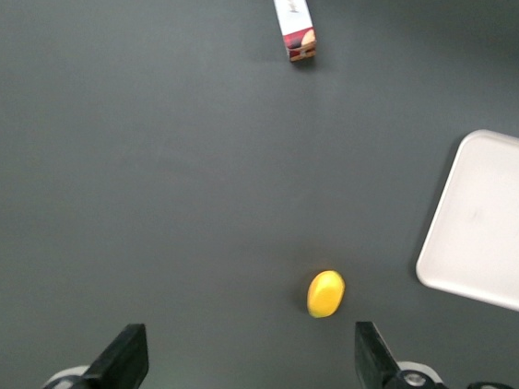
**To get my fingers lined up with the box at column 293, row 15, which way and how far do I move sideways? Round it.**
4 cm right

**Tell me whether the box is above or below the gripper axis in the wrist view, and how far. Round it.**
24 cm up

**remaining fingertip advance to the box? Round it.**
approx. 32 cm

